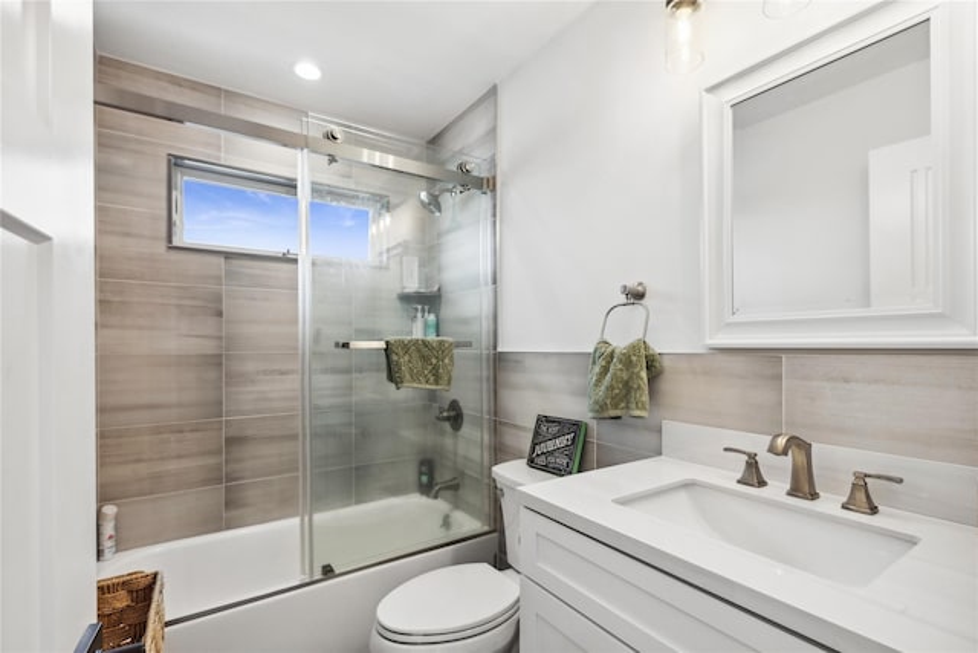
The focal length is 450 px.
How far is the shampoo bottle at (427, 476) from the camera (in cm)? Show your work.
Edges: (426, 457), (426, 495)
Real size ≈ 17.1 cm
Size in pixels = 495 − 457 = 38 px
Distance = focal length × real size / size in pixels = 450 × 17.1 / 38 = 202.5 cm
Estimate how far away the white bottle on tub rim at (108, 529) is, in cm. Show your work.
Edges: (108, 503), (106, 560)
Real size ≈ 23.9 cm
Size in pixels = √((108 − 106)² + (560 − 503)²) = 57 px
Distance = focal length × real size / size in pixels = 450 × 23.9 / 57 = 188.7 cm
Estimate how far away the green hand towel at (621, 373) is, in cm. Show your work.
Edges: (639, 337), (639, 417)
Real size ≈ 23.7 cm
Size in pixels = 417 − 337 = 80 px
Distance = focal length × real size / size in pixels = 450 × 23.7 / 80 = 133.3 cm
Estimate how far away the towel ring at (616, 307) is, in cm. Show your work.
Edges: (601, 321), (649, 321)
Real size ≈ 15.7 cm
Size in pixels = 649 − 601 = 48 px
Distance = focal length × real size / size in pixels = 450 × 15.7 / 48 = 147.2 cm
